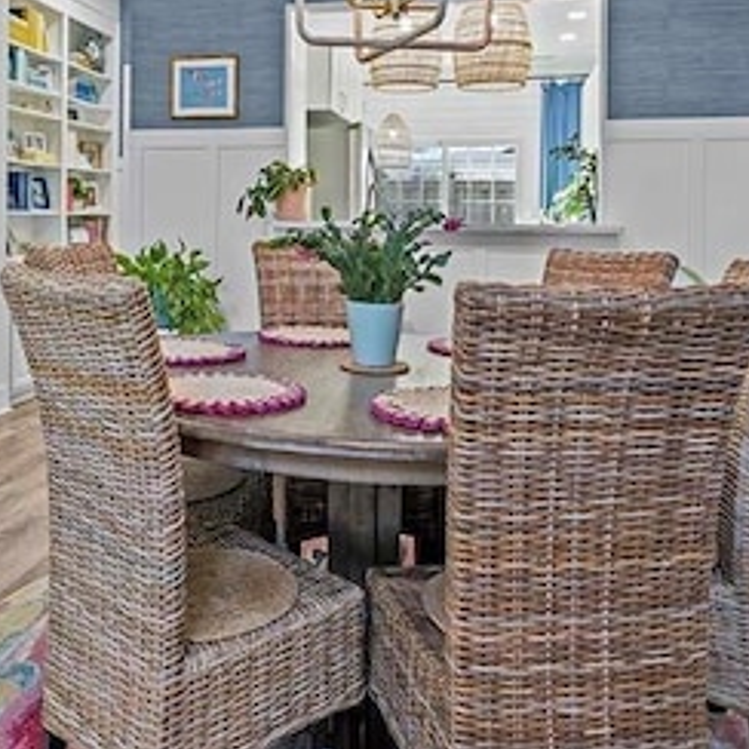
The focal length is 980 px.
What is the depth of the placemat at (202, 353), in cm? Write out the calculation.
Opposite edges: (161, 350), (246, 355)
True span ≈ 20.2 cm
Span in pixels = √((246 − 161)² + (355 − 350)²) = 85 px
Depth = focal length × true span ÷ span in pixels = 980 × 20.2 ÷ 85 = 232.9 cm
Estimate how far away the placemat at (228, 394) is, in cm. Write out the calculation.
Opposite edges: (170, 393), (306, 393)
True span ≈ 25.1 cm
Span in pixels = 306 − 170 = 136 px
Depth = focal length × true span ÷ span in pixels = 980 × 25.1 ÷ 136 = 180.9 cm
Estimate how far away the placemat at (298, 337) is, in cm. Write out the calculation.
Opposite edges: (258, 335), (349, 337)
True span ≈ 24.6 cm
Span in pixels = √((349 − 258)² + (337 − 335)²) = 91 px
Depth = focal length × true span ÷ span in pixels = 980 × 24.6 ÷ 91 = 264.9 cm
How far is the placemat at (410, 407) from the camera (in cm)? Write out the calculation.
Opposite edges: (370, 410), (449, 410)
True span ≈ 13.5 cm
Span in pixels = 449 − 370 = 79 px
Depth = focal length × true span ÷ span in pixels = 980 × 13.5 ÷ 79 = 167.5 cm
